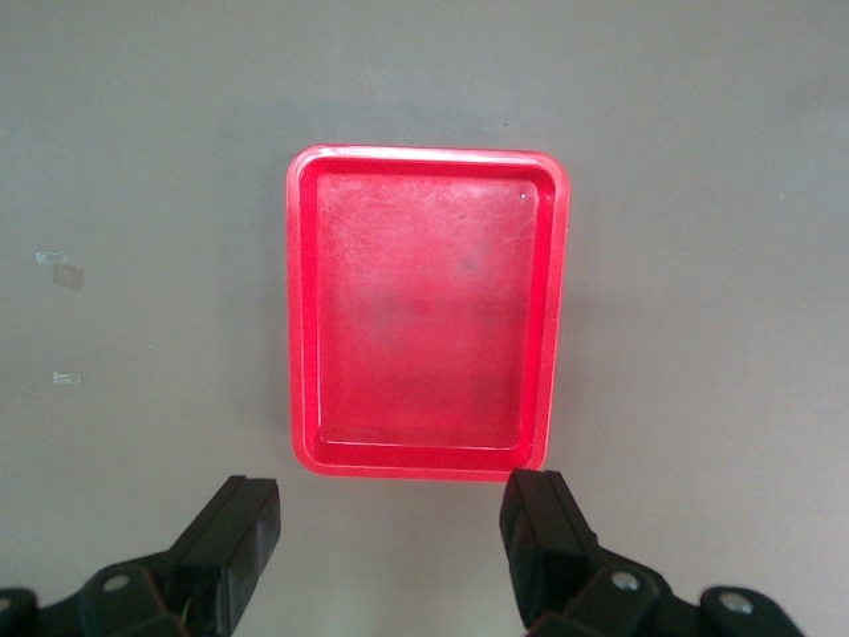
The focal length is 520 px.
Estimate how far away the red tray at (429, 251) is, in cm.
52.2
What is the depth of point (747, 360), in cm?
53.5
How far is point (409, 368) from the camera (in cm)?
54.2
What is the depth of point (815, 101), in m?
0.480
